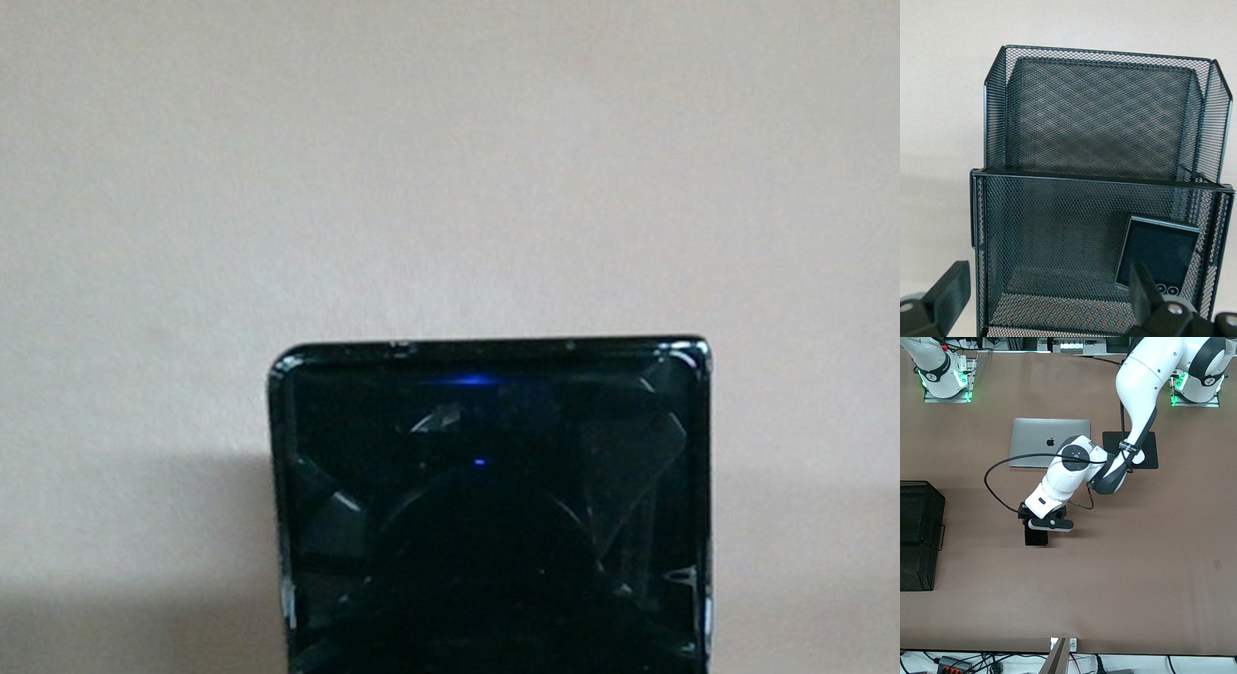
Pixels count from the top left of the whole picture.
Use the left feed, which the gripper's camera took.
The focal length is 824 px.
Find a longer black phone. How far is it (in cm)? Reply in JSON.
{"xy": [492, 611], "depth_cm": 13.2}
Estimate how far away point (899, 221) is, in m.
0.31
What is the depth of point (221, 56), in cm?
22.7
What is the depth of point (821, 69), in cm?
30.5
